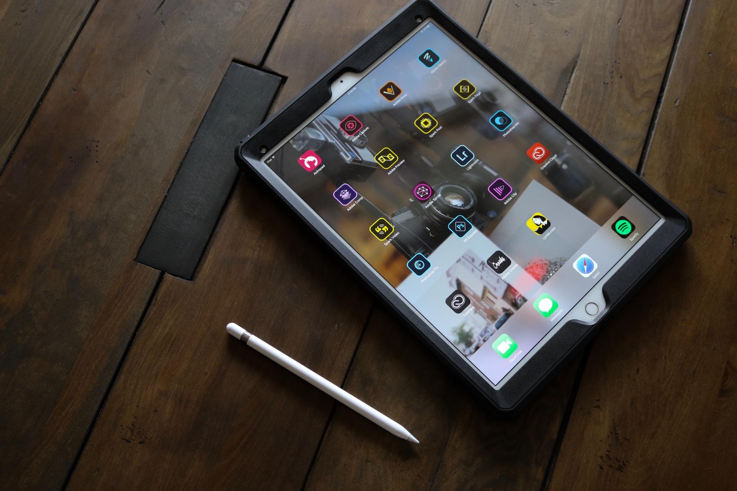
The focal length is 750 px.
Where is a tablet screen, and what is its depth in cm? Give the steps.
Location: (463, 198)
Edges: (336, 101), (587, 292)
Apparent size = sqrt((587 - 336)**2 + (292 - 101)**2) = 315 px
Actual size ~ 24.6 cm
Distance from the camera = focal length * actual size / apparent size = 750 * 24.6 / 315 = 58.6 cm
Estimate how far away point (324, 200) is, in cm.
58.9
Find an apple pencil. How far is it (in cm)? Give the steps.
Location: (320, 383)
Edges: (227, 327), (418, 442)
Apparent size = sqrt((418 - 227)**2 + (442 - 327)**2) = 223 px
Actual size ~ 17.0 cm
Distance from the camera = focal length * actual size / apparent size = 750 * 17.0 / 223 = 57.2 cm
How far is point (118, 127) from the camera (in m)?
0.627
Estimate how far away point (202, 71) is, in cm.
64.0
